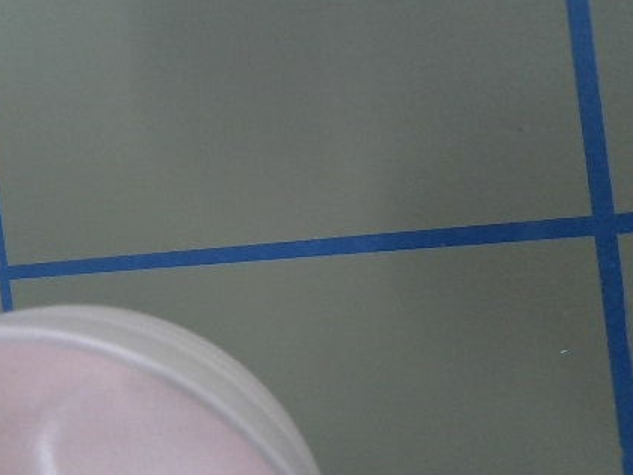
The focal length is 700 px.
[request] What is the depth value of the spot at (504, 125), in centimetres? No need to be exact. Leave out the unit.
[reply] 36
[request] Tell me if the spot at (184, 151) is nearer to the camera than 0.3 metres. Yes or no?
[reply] no
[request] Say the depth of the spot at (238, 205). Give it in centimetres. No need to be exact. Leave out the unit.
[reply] 42
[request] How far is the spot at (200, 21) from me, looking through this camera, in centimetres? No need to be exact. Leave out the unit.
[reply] 41
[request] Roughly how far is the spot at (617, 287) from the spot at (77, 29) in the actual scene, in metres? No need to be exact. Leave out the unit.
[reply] 0.36
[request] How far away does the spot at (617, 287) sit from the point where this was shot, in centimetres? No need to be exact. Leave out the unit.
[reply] 35
